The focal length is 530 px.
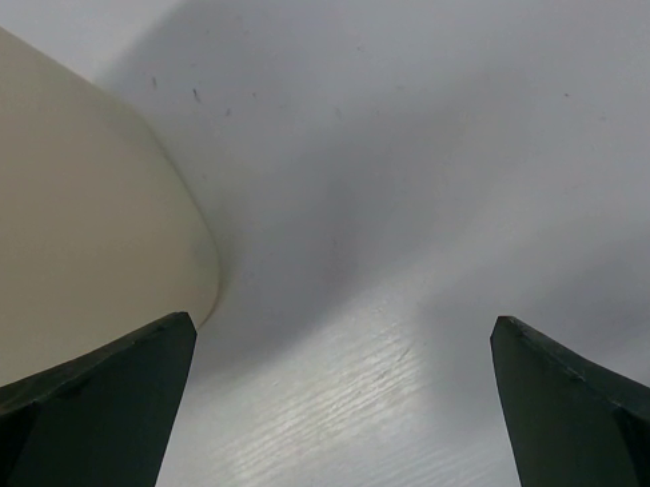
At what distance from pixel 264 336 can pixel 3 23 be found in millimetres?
331

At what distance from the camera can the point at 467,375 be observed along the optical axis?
24.7 centimetres

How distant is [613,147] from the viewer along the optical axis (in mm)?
238

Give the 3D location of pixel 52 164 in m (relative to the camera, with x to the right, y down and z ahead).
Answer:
(-0.106, -0.031, 0.212)

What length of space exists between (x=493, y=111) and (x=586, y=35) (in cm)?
5.7

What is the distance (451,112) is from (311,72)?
0.288 feet

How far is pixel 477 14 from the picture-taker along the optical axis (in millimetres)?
275

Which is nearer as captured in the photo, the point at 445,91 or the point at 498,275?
the point at 498,275

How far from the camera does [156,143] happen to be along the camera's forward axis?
13.31 inches

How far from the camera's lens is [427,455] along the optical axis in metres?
0.248

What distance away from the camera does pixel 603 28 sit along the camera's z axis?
24.8 cm

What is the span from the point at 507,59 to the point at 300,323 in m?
0.175

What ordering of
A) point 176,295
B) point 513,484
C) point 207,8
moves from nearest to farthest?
point 513,484
point 176,295
point 207,8

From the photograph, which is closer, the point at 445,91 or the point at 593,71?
the point at 593,71

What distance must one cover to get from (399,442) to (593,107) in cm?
18.8

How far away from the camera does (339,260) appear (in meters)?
0.282

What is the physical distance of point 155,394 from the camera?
128mm

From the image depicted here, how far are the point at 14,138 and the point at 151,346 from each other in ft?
0.402

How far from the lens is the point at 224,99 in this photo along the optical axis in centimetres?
32.9

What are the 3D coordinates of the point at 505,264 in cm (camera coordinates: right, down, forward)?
(8.7, 1.0, 24.8)

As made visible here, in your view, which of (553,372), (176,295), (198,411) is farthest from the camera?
(198,411)

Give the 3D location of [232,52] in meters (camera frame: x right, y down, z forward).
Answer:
(-0.057, -0.118, 0.332)

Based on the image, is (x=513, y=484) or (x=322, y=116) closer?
(x=513, y=484)
